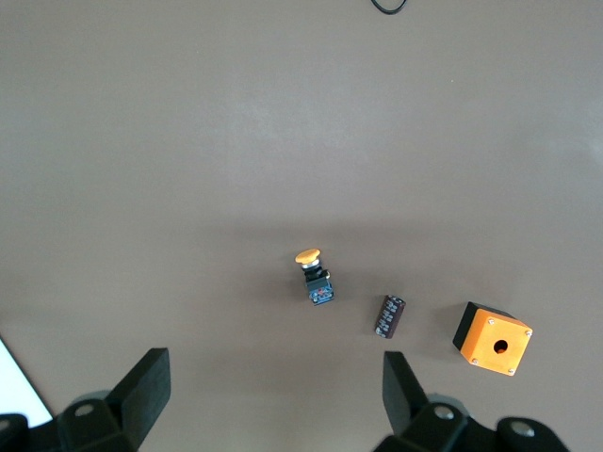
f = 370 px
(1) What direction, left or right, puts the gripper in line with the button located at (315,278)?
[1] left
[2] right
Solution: 2
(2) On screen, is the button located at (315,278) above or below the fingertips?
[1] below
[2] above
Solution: 2
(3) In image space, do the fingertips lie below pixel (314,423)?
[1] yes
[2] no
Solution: 2
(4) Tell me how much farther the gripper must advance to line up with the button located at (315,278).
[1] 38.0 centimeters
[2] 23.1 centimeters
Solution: 1
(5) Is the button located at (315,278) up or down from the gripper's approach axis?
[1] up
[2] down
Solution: 2
